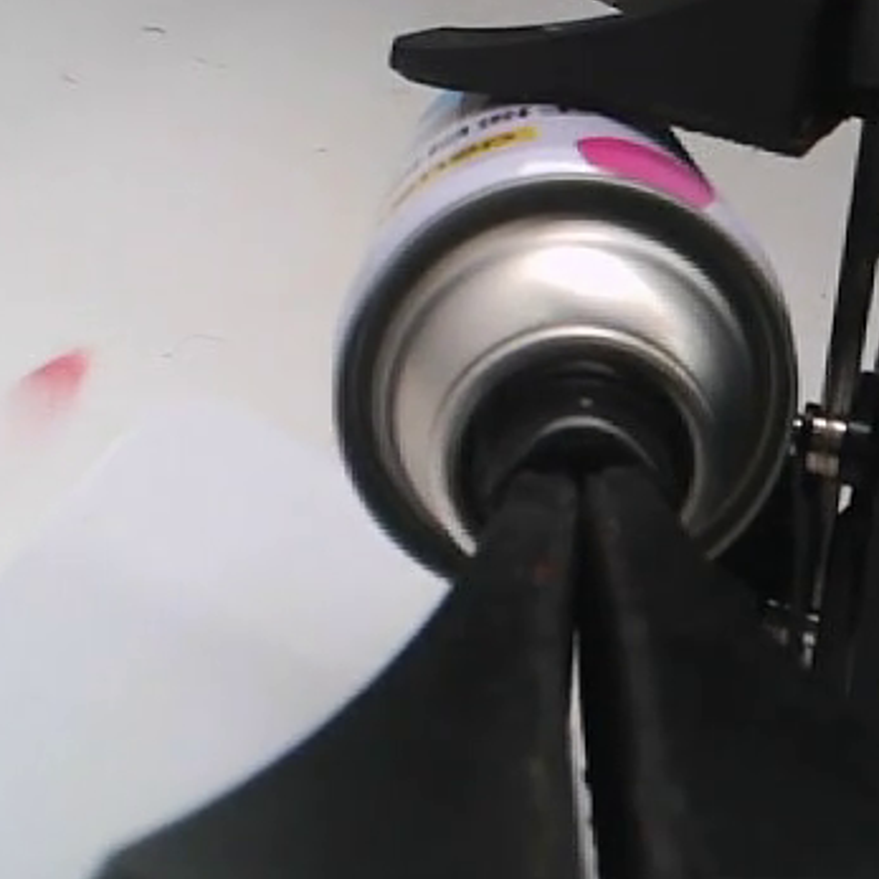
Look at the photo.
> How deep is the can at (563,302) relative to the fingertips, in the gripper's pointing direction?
0.033 m
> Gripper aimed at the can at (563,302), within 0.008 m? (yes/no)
no
